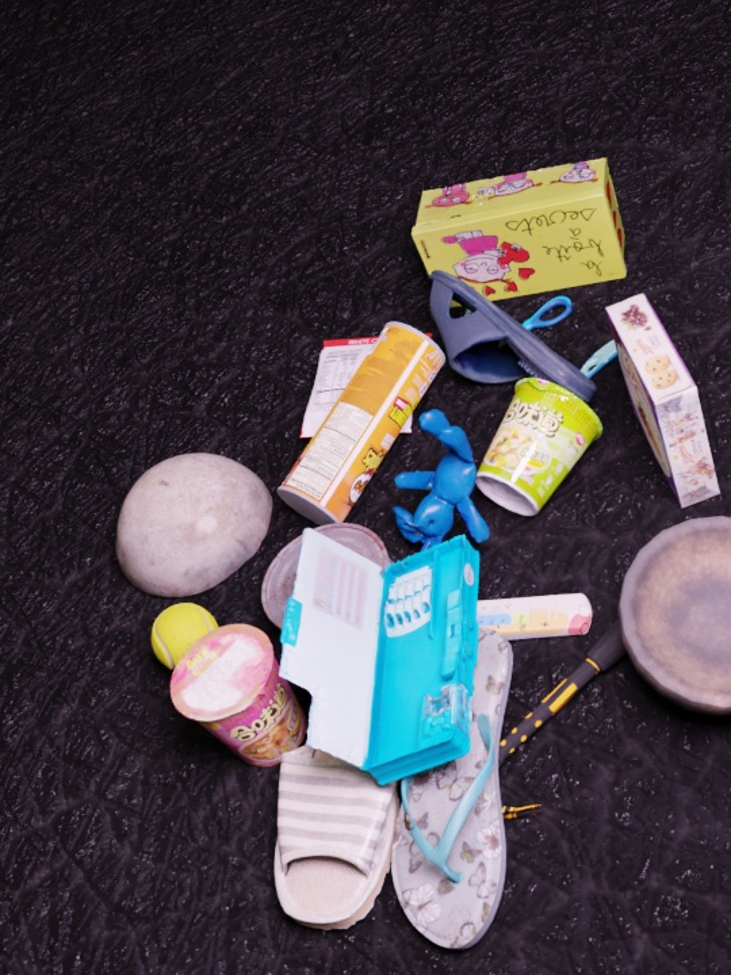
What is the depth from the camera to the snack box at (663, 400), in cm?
115.3
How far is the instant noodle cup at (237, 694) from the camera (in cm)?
110.5
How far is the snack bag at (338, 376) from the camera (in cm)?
138.5
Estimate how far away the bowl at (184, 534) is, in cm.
131.9
